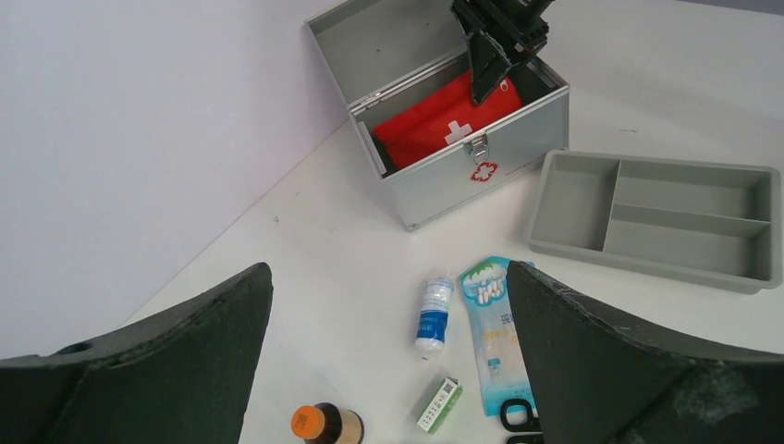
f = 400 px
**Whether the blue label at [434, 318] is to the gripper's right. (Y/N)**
Y

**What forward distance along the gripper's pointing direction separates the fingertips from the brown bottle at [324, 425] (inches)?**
0.5 inches

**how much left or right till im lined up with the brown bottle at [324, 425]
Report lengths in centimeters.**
Left 6.6 centimeters

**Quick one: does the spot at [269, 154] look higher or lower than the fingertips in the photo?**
Higher

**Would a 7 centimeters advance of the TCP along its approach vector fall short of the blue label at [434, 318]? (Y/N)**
Y

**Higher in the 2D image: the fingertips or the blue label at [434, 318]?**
The fingertips

